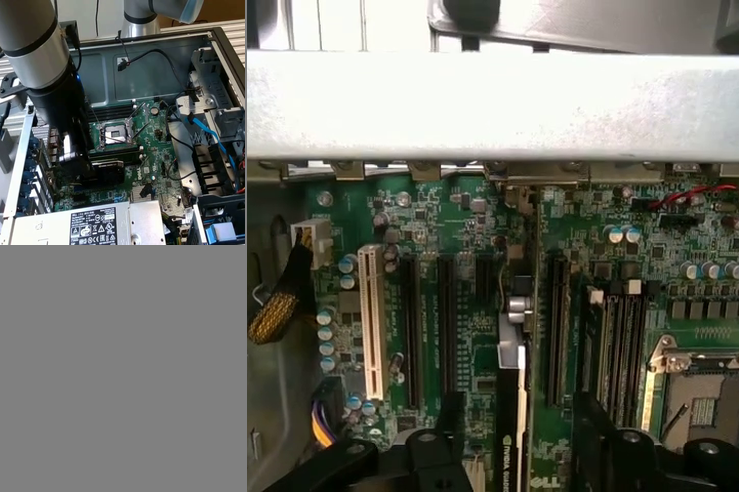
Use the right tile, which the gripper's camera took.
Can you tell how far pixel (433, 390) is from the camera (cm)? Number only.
23.7

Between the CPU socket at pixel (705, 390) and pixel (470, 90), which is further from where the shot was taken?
CPU socket at pixel (705, 390)

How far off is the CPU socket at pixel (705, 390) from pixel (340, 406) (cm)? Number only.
21.7

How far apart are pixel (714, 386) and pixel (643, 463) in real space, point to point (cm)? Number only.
18.5

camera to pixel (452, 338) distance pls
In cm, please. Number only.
23.1

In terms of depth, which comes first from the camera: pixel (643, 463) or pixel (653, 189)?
pixel (643, 463)

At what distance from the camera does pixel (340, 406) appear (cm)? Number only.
23.0

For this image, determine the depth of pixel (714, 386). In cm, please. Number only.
24.2

